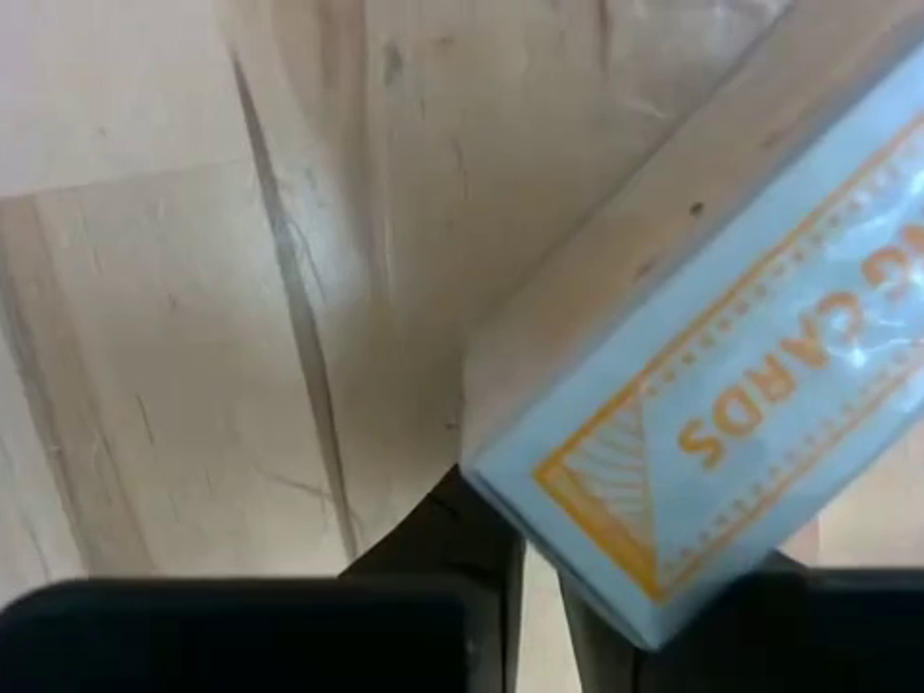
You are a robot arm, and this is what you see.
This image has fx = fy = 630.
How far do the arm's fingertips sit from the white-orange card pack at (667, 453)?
5.6 cm
